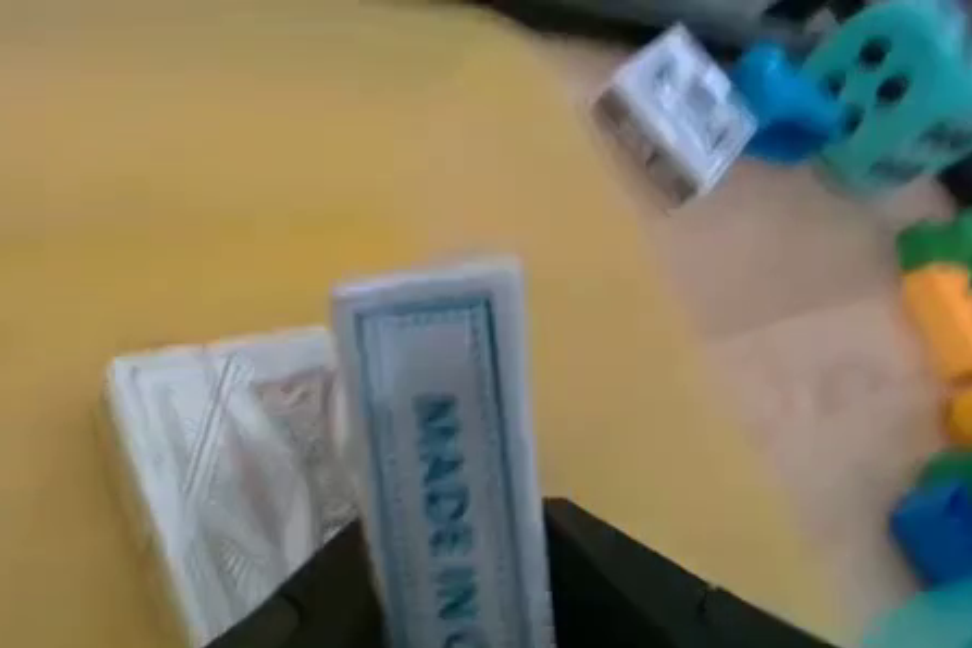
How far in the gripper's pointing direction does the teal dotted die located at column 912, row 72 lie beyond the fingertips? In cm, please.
31.8
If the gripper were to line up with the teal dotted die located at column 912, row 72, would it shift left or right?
right
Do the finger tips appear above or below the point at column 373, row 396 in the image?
below
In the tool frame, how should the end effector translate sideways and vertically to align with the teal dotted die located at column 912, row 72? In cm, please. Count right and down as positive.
26.5, -9.3
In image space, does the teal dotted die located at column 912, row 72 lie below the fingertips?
no
